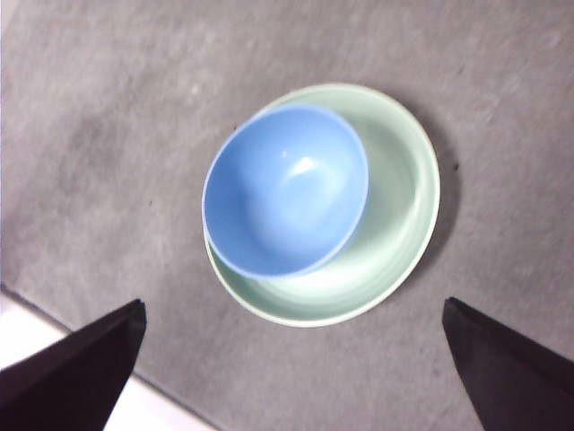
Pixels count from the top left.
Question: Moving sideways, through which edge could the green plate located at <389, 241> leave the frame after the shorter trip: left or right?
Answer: right

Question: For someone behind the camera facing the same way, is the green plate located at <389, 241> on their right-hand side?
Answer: yes

